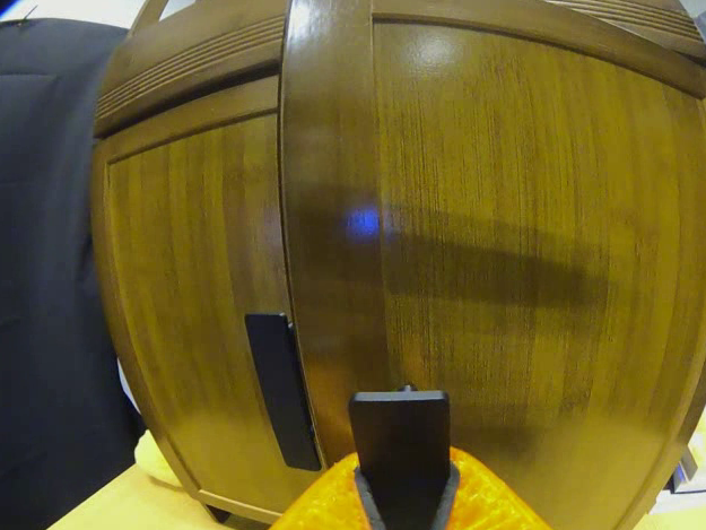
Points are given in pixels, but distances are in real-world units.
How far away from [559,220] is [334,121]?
0.086 meters

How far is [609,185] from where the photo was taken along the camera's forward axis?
0.321 ft

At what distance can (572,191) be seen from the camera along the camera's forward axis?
0.102 meters

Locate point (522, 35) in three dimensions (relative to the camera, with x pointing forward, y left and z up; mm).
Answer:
(95, -55, 96)

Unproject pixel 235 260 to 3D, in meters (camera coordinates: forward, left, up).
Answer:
(0.154, 0.052, 0.003)

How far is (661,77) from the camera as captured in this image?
0.079 meters

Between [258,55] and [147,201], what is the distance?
0.319 ft

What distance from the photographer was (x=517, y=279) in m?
0.113

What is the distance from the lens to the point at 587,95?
0.305 ft

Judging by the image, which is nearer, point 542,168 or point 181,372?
point 542,168

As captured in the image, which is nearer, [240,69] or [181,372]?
[240,69]

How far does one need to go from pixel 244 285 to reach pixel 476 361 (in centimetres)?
10.3

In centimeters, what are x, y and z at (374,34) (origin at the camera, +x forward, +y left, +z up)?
(10.9, -0.3, 9.7)

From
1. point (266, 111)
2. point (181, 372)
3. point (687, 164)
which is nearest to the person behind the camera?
point (687, 164)

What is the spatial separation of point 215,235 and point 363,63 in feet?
0.331

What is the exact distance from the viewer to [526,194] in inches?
4.23

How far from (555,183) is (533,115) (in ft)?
0.090

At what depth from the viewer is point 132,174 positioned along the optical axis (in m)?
0.168

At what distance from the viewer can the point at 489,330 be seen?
11.9 cm

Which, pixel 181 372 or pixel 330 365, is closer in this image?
pixel 330 365

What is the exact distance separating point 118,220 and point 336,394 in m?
0.164

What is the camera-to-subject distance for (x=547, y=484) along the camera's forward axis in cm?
12.5

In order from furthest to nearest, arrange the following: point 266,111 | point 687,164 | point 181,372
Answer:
point 181,372 → point 266,111 → point 687,164
